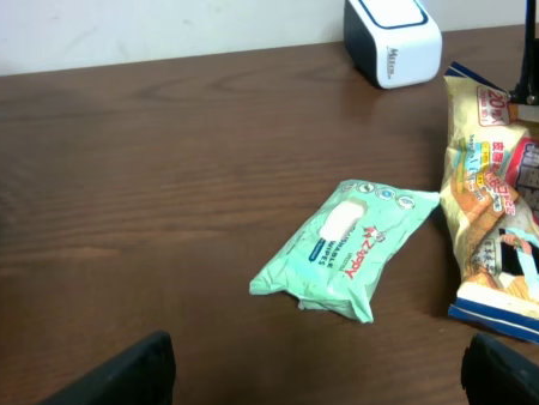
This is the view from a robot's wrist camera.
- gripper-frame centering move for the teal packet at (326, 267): Right: 0.7 cm / down: 6.4 cm
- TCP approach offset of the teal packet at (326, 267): 13.5 cm
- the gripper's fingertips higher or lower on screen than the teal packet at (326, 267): Lower
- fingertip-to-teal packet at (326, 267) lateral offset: Right: 0.7 cm
